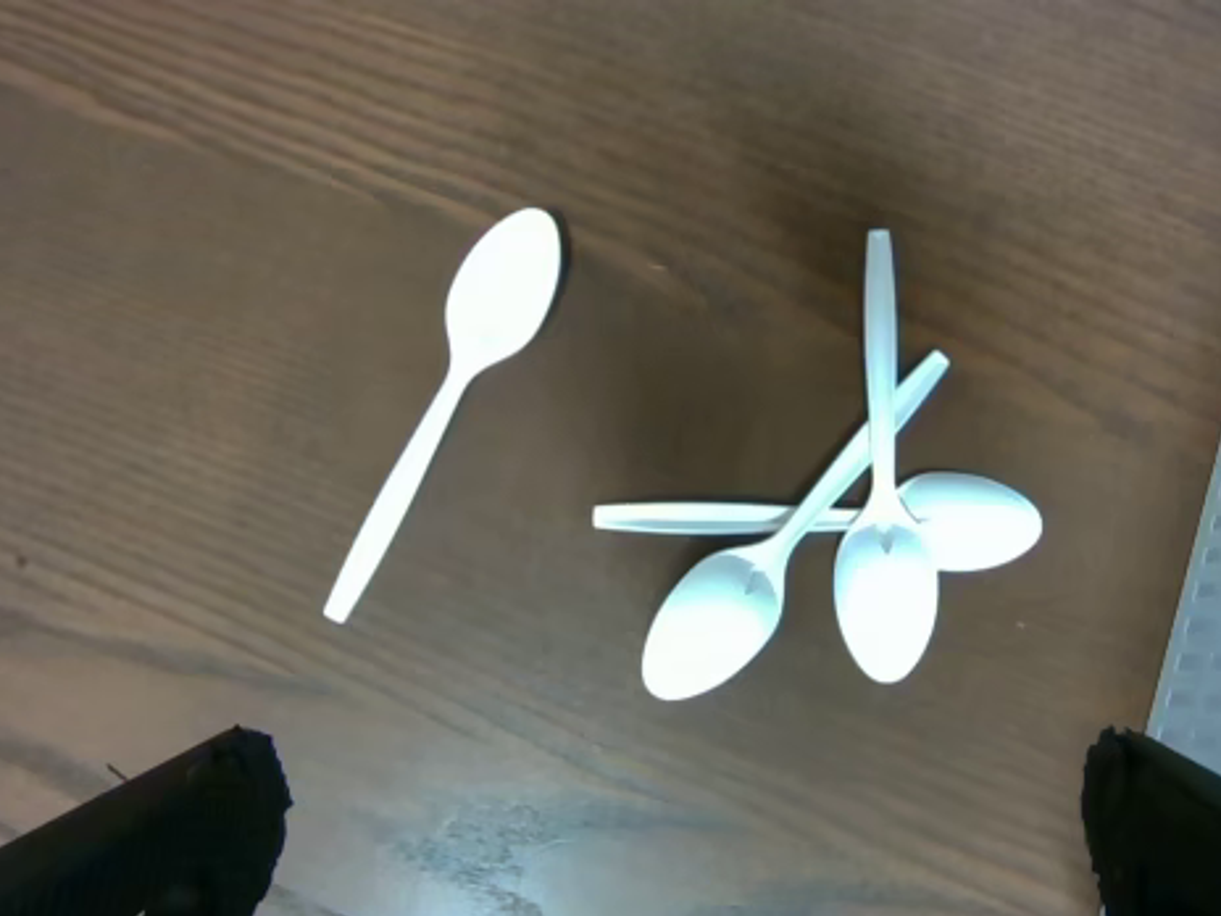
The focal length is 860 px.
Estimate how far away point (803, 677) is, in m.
0.311
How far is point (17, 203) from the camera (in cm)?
33.5
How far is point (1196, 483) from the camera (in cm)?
33.0
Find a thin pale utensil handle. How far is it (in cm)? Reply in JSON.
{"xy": [922, 380], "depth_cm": 33.0}
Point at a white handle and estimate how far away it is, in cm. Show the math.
Location: (385, 517)
Opposite edges: (334, 619), (458, 371)
Apparent size = √((458 − 334)² + (619 − 371)²) = 277 px
True size ≈ 10.2 cm
Distance = focal length × true size / apparent size = 860 × 10.2 / 277 = 31.7 cm
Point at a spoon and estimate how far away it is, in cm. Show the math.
Location: (501, 290)
Opposite edges: (337, 623), (543, 211)
Apparent size = √((543 − 337)² + (623 − 211)²) = 461 px
True size ≈ 17.1 cm
Distance = focal length × true size / apparent size = 860 × 17.1 / 461 = 31.9 cm
